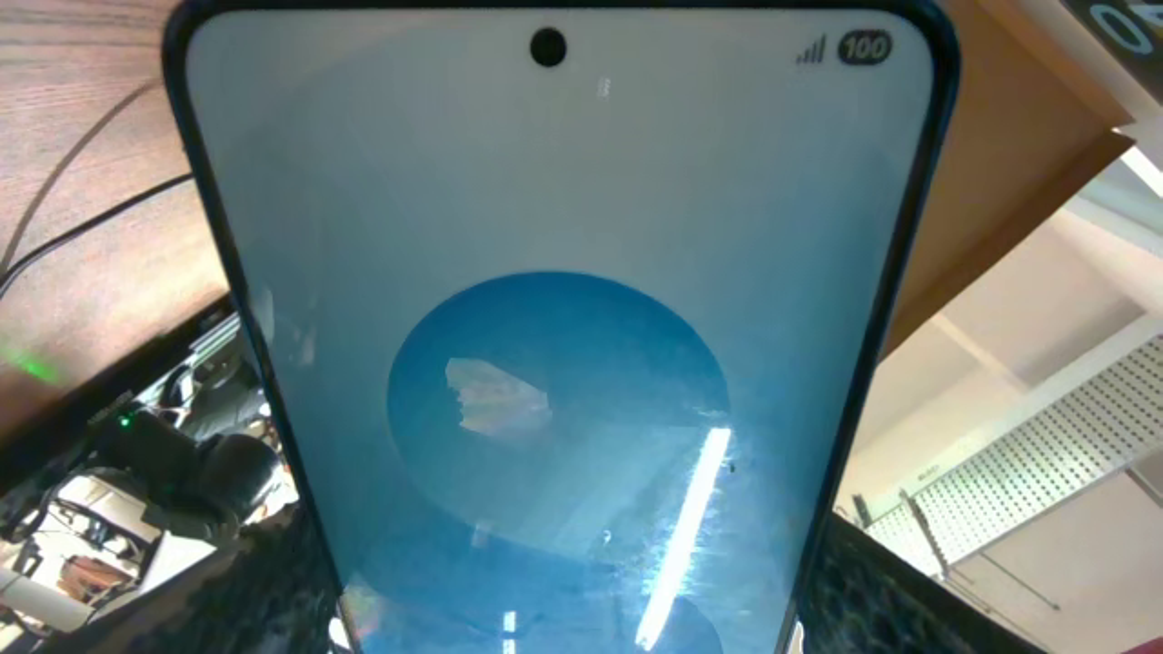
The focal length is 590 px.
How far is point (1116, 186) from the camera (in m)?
1.08
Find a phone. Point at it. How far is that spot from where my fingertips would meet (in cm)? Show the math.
Where the fingertips would meet: pixel (576, 537), depth ≈ 9.5 cm
Phone: pixel (564, 209), depth ≈ 6.3 cm
Ahead = object depth − fingertip depth = 6.3 − 9.5 = -3.2 cm
Right of the fingertips ≈ -0.1 cm
Down from the fingertips ≈ -4.6 cm
Distance = √(ahead² + right² + down²) = √((-3.2)² + (-0.1)² + (-4.6)²) = 5.6 cm
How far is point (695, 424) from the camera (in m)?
0.07
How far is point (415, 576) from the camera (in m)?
0.09
